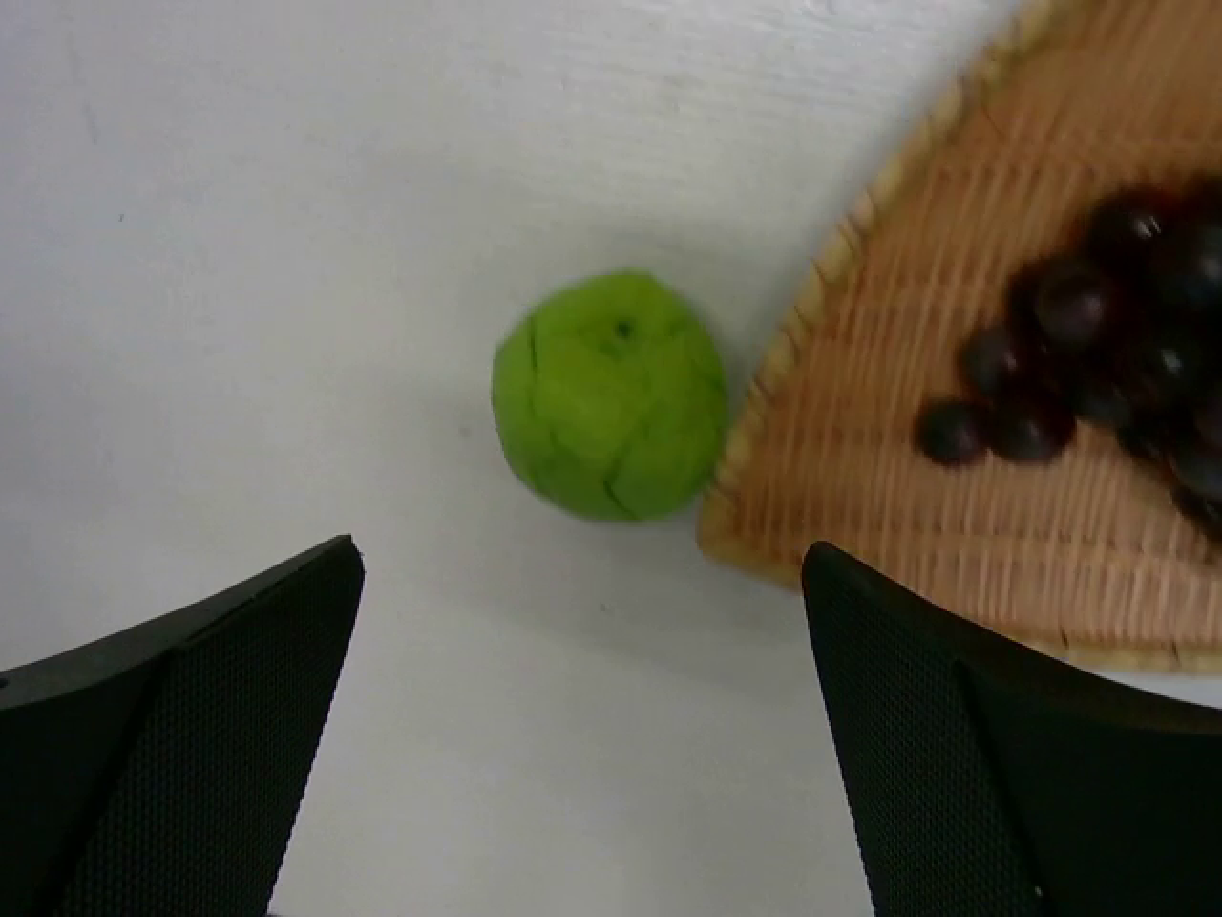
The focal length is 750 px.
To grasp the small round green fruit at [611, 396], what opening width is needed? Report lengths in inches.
2.4
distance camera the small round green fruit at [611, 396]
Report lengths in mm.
183
